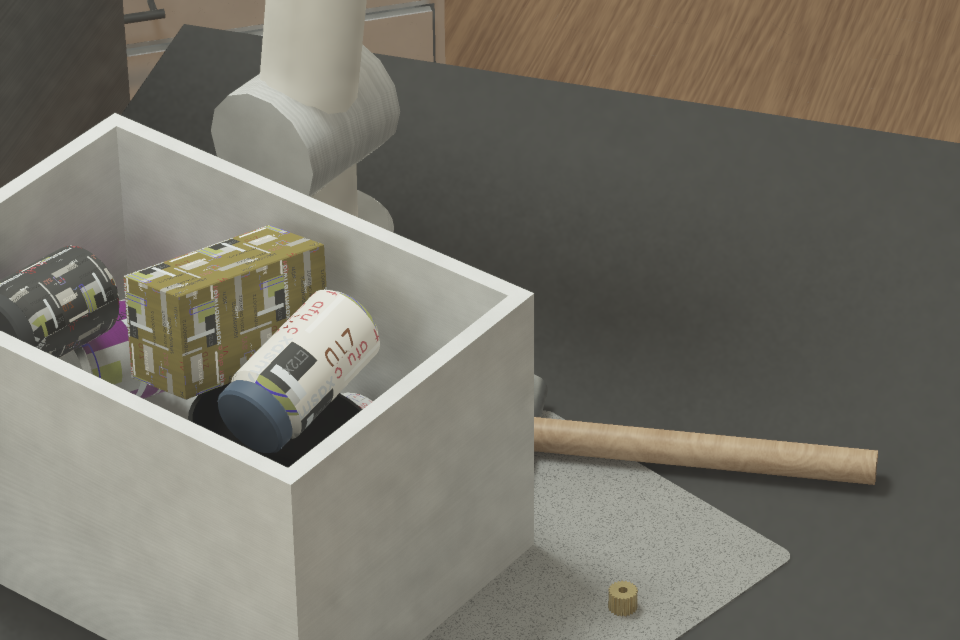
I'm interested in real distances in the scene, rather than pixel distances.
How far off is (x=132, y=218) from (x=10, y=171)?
352 mm

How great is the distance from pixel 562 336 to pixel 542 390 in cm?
10.2

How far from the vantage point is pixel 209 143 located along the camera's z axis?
3155mm

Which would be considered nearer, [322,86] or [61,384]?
[61,384]

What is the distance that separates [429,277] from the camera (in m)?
2.638

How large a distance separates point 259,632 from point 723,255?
0.647m

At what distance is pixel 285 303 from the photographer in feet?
8.645

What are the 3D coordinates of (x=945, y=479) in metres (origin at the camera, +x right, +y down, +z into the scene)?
(0.339, 0.116, 2.786)

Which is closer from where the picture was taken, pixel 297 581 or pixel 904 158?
pixel 297 581

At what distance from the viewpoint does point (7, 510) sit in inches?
104.20

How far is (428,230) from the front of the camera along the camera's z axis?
3.050 m

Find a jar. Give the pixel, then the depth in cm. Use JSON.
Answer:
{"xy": [299, 371], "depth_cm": 257.3}

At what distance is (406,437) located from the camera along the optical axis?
8.296 ft

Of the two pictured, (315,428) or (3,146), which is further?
(3,146)

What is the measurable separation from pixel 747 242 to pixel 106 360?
0.570 m

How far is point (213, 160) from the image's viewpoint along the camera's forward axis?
8.970ft

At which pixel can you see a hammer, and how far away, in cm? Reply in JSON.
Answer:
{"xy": [699, 448], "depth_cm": 278.0}

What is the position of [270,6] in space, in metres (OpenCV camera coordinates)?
(-0.156, -0.234, 2.847)

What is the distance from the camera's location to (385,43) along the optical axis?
4409 millimetres
